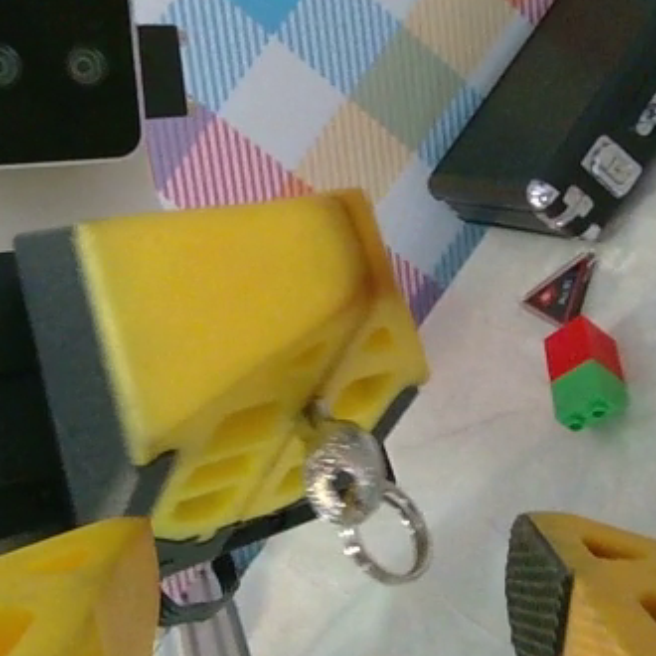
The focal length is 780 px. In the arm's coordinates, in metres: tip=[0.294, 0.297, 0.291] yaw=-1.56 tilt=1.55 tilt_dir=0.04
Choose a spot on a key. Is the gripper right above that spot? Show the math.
Key: at (348, 472)
Where the gripper would land: right of the image
Error right in the image ~ 0.002 m
Error up in the image ~ 0.014 m
Image right, in the arm's axes = (cos(yaw), sin(yaw)) = (cos(-1.56), sin(-1.56)) = (0.011, -1.000)
Image up, in the arm's axes = (-sin(yaw), cos(yaw)) = (1.000, 0.011)
Move = error right * image right + error up * image up = 0.002 * (0.011, -1.000) + 0.014 * (1.000, 0.011) = (0.014, -0.002) m
Goal = tip + move = (0.294, 0.297) + (0.014, -0.002) = (0.308, 0.295) m
Distance to move = sqrt(0.014**2 + (-0.002)**2) = 0.014 m
Lined up (within 0.02 m)? 0.014 < 0.02, so yes
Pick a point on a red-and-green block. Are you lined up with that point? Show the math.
Red-and-green block: at (583, 372)
Where the gripper would land: right of the image
Error right in the image ~ -0.047 m
Error up in the image ~ 0.302 m
Image right, in the arm's axes = (cos(yaw), sin(yaw)) = (cos(-1.56), sin(-1.56)) = (0.011, -1.000)
Image up, in the arm's axes = (-sin(yaw), cos(yaw)) = (1.000, 0.011)
Move = error right * image right + error up * image up = -0.047 * (0.011, -1.000) + 0.302 * (1.000, 0.011) = (0.301, 0.050) m
Goal = tip + move = (0.294, 0.297) + (0.301, 0.050) = (0.595, 0.347) m
Distance to move = sqrt(0.301**2 + 0.050**2) = 0.305 m
Lined up (within 0.02 m)? 0.305 >= 0.02, so no
